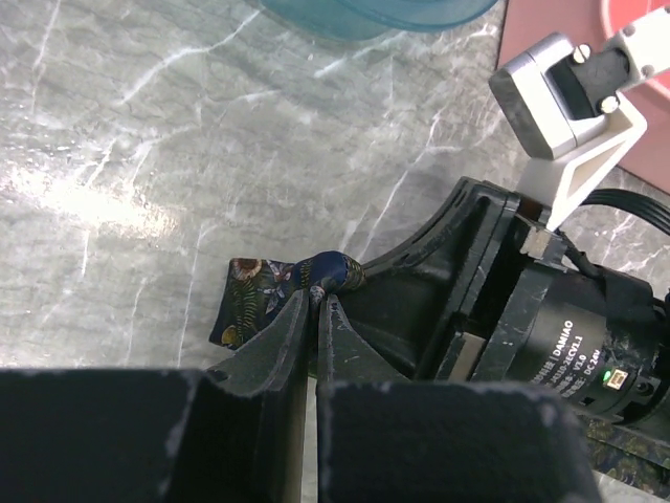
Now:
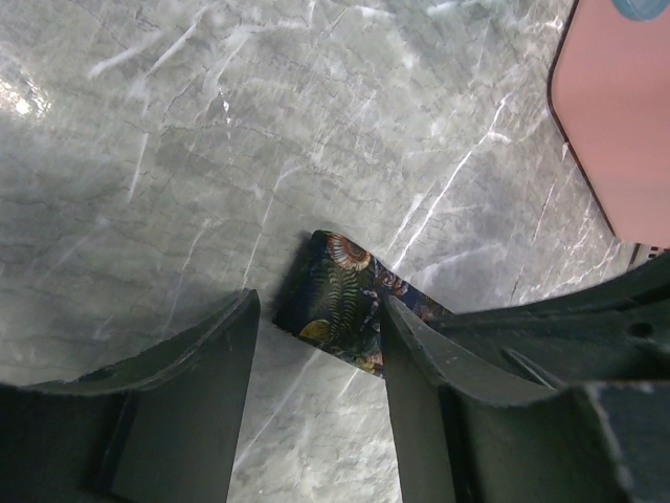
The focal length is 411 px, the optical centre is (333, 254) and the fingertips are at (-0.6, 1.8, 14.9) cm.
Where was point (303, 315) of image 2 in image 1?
[220, 328]
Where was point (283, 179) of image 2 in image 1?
[203, 237]
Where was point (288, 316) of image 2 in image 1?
[214, 334]
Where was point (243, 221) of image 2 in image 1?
[175, 274]
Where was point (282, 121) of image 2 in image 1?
[192, 196]
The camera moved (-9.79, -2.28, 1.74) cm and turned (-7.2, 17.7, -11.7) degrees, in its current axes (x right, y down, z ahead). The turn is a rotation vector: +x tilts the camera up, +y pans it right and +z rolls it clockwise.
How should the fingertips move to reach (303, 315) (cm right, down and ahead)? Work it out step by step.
Same point in image 1: (220, 328)
Lens distortion: small
Without the rotation = (220, 328) rotated by (7.2, -17.7, 11.7) degrees = (59, 241)
Disparity in x = 59 - 303 = -244 px
Pixels from centre = 59 - 333 = -274 px
Depth = (focal length * move right - pixels from centre * move ahead) / disparity = (411 * (-9.79) - (-274) * 1.74) / (-244) = (-4023.69 - (-476.76)) / (-244) = -3546.93 / (-244) = 14.5 cm
Right of the camera = (x - centre x) * depth / focal length = (303 - 333) * 14.5 / 411 = -1.1 cm
Down from the camera = (y - centre y) * depth / focal length = (315 - 254) * 14.5 / 411 = 2.2 cm
Offset = (right, down, depth) - fingertips = (-1.1, 2.2, 14.5) - (-0.6, 1.8, 14.9) = (-0.5, 0.4, -0.4) cm
Between the fingers? yes
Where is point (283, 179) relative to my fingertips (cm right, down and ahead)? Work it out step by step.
Same point in image 1: (203, 237)
Lens distortion: small
Without the rotation = (203, 237) rotated by (7.2, -17.7, 11.7) degrees = (53, 132)
Disparity in x = 53 - 283 = -230 px
Pixels from centre = 53 - 333 = -280 px
Depth = (focal length * move right - pixels from centre * move ahead) / disparity = (411 * (-9.79) - (-280) * 1.74) / (-230) = (-4023.69 - (-487.2)) / (-230) = -3536.49 / (-230) = 15.4 cm
Right of the camera = (x - centre x) * depth / focal length = (283 - 333) * 15.4 / 411 = -1.9 cm
Down from the camera = (y - centre y) * depth / focal length = (179 - 254) * 15.4 / 411 = -2.8 cm
Offset = (right, down, depth) - fingertips = (-1.9, -2.8, 15.4) - (-0.6, 1.8, 14.9) = (-1.3, -4.6, 0.5) cm
Between the fingers? no
